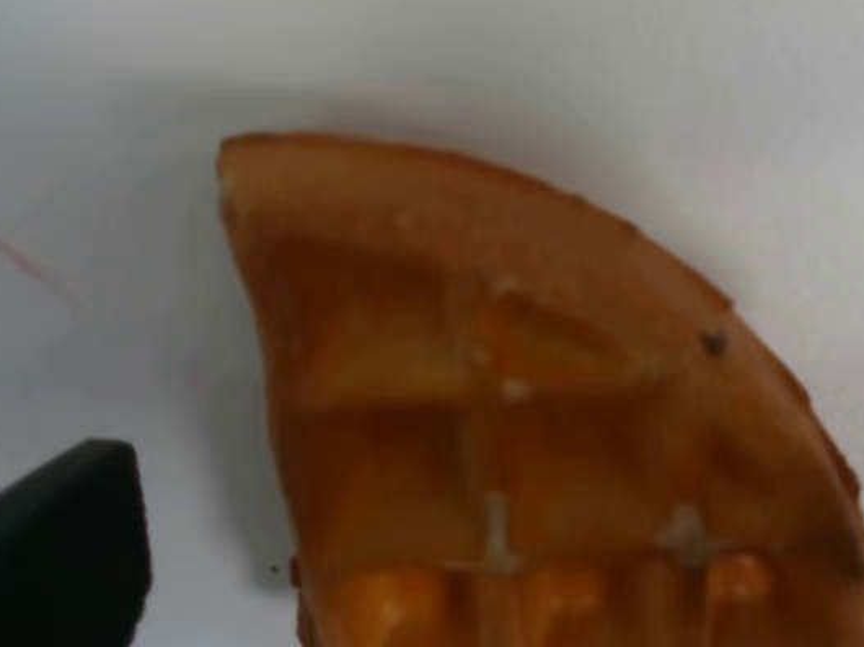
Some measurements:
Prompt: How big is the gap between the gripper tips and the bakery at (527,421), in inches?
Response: Around 0.7 in

